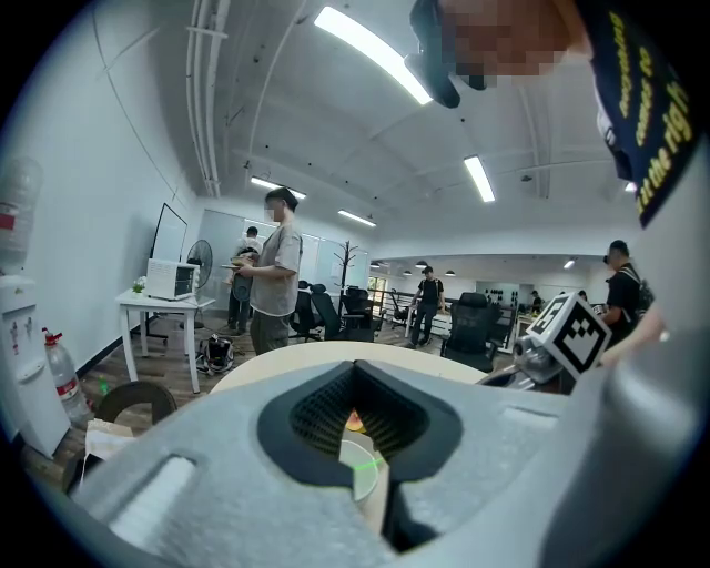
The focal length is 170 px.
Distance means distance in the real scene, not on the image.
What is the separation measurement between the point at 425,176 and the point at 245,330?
4.80 metres

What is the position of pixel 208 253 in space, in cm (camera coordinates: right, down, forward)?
(-244.8, -46.3, 224.0)

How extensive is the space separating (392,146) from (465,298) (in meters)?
2.94

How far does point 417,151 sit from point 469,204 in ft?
7.31

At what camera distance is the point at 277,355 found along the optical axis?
0.58 meters

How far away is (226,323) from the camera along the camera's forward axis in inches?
104.74

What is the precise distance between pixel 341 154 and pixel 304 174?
100.1 centimetres

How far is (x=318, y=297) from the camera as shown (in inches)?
83.38

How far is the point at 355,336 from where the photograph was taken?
1.90 metres

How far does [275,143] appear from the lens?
8.777 ft

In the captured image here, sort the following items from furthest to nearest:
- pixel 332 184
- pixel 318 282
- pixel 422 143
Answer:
pixel 318 282 → pixel 332 184 → pixel 422 143

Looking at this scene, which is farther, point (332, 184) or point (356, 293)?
point (332, 184)

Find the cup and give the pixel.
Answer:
(362, 470)

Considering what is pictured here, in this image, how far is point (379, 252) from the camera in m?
5.86

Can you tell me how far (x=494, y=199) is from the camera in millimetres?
2201

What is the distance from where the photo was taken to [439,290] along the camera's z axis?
3.10 meters

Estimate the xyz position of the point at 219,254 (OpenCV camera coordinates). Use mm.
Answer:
(-3216, -632, 3299)

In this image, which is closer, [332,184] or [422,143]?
[422,143]
